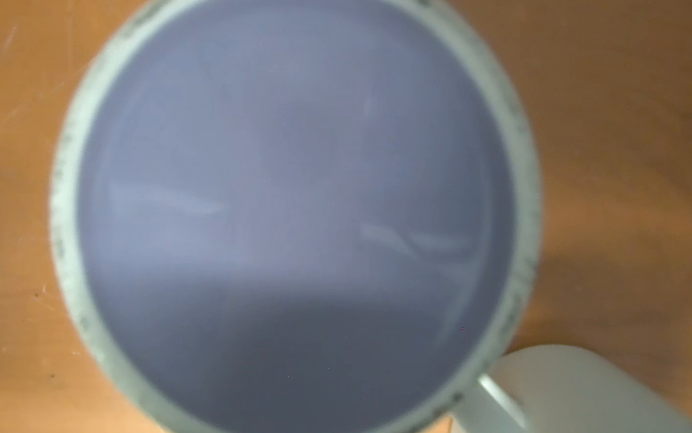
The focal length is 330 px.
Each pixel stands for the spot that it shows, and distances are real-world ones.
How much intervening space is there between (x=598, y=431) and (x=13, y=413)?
0.750 ft

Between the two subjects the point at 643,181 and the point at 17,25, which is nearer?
the point at 17,25

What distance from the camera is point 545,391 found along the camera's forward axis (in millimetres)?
134

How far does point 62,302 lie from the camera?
12.6 centimetres

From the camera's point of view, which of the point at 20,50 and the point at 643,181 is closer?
the point at 20,50

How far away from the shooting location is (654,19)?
141 millimetres

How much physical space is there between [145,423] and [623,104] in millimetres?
235

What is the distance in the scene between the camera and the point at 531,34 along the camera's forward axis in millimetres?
136

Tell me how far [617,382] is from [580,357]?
14mm

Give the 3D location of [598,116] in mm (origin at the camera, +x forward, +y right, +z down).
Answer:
(144, 96, -37)

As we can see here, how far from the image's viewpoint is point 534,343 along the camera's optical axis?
0.156 meters

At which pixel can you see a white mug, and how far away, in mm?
(571, 419), 121 mm

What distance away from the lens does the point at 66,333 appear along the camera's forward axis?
129 millimetres

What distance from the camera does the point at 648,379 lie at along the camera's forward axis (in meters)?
0.165

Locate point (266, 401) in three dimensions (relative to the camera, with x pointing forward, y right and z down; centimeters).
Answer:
(4.9, -1.2, 2.6)

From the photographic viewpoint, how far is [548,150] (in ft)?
0.472

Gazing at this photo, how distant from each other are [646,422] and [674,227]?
0.250 feet
